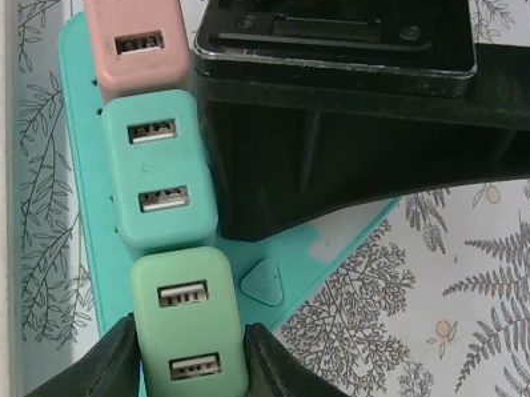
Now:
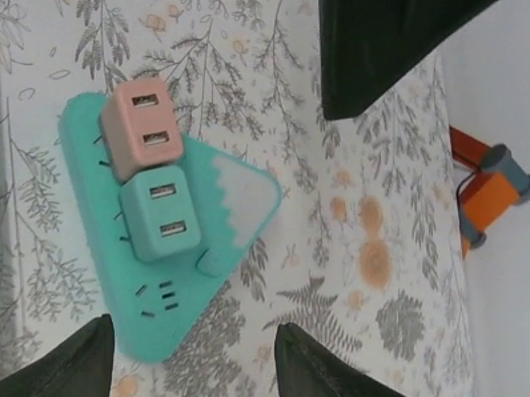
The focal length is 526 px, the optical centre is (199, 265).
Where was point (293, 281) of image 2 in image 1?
[493, 226]
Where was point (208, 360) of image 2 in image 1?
[355, 333]
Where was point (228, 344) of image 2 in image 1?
[387, 312]
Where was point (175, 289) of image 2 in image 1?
hidden
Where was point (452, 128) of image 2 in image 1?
out of view
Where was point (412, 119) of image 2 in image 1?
out of view
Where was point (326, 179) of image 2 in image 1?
out of view
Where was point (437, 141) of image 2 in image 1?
out of view
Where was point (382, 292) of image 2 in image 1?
out of view
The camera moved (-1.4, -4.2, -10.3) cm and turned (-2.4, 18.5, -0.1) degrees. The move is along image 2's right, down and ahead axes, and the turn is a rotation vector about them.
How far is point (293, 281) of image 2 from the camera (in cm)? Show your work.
Same point in image 1: (493, 226)
Lens distortion: small
Corrected for the turn = (493, 226) rotated by (2.4, -18.5, 0.1) degrees = (299, 210)
Parallax in y = 210 - 281 = -71 px
Pixels from centre = 210 - 265 = -55 px
Depth = (focal length · move down - pixels from centre · move ahead) / parallax = (526 · (-4.2) - (-55) · (-10.3)) / (-71) = (-2209.2 - 566.5) / (-71) = -2775.7 / (-71) = 39.1 cm
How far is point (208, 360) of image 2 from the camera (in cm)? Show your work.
Same point in image 1: (355, 333)
Lens distortion: small
Corrected for the turn = (355, 333) rotated by (2.4, -18.5, 0.1) degrees = (180, 308)
Parallax in y = 308 - 360 = -52 px
Pixels from centre = 308 - 265 = 43 px
Depth = (focal length · move down - pixels from centre · move ahead) / parallax = (526 · (-4.2) - 43 · (-10.3)) / (-52) = (-2209.2 - (-442.9)) / (-52) = -1766.3 / (-52) = 34.0 cm
